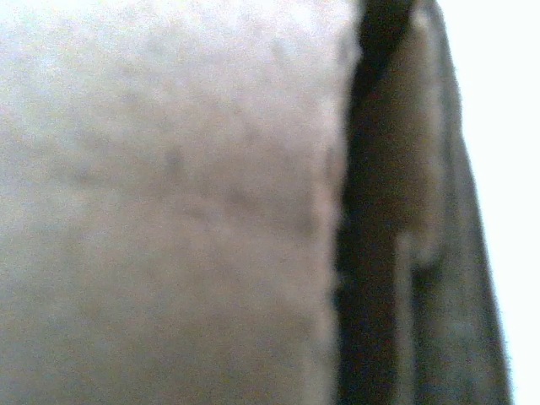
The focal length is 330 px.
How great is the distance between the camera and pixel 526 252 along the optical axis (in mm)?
222

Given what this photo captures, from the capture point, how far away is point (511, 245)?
222 millimetres

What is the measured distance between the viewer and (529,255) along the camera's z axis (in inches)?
8.76

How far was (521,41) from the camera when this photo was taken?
0.266m

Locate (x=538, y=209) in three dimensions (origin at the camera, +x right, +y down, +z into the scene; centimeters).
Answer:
(18.9, 0.3, 23.2)

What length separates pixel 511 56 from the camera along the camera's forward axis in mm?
260

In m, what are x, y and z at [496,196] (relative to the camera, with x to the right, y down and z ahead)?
(0.158, -0.006, 0.229)

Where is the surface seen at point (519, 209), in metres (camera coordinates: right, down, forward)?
(0.174, 0.003, 0.229)

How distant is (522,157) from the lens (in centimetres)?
24.0

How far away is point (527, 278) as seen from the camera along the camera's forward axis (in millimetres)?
218

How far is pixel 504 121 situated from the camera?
0.245 m

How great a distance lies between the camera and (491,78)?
0.252 metres
